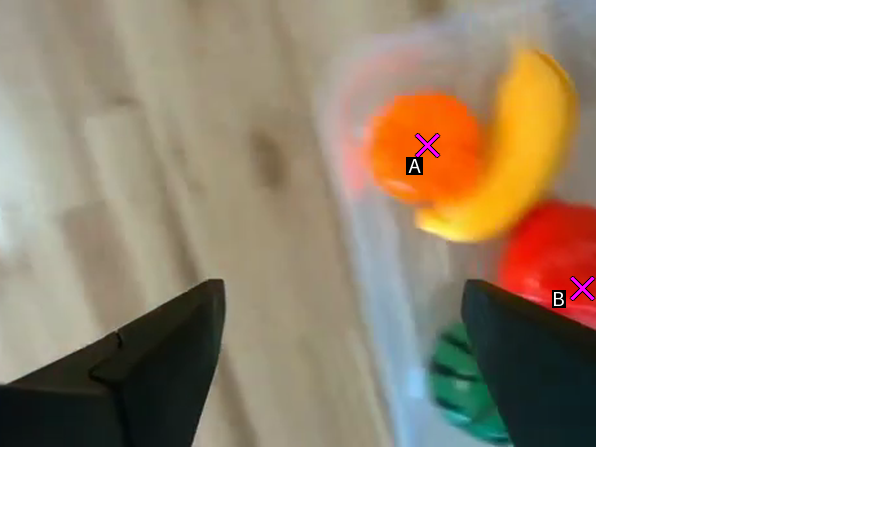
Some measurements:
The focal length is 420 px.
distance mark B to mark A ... 8.9 cm
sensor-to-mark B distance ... 17.0 cm
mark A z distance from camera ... 18.6 cm
